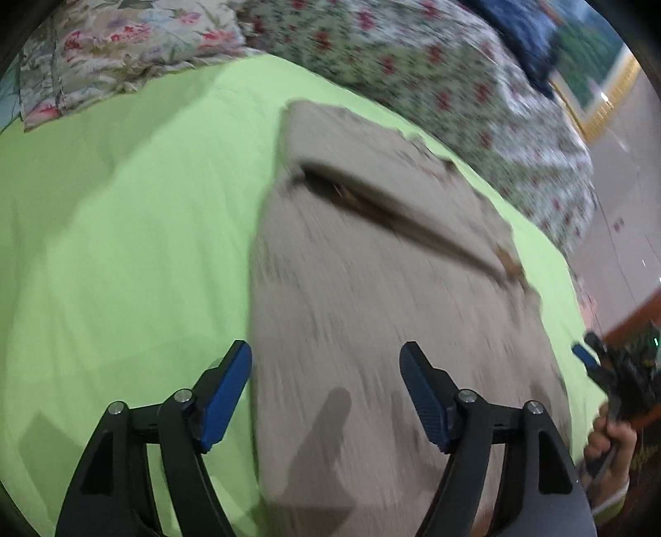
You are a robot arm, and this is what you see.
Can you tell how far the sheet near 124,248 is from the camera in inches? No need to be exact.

6 inches.

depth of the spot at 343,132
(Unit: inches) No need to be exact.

12 inches.

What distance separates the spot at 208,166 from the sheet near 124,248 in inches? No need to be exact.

5 inches.

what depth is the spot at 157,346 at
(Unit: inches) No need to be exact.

5 inches.

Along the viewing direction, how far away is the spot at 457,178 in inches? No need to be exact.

17 inches.

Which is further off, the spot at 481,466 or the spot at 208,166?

The spot at 208,166.

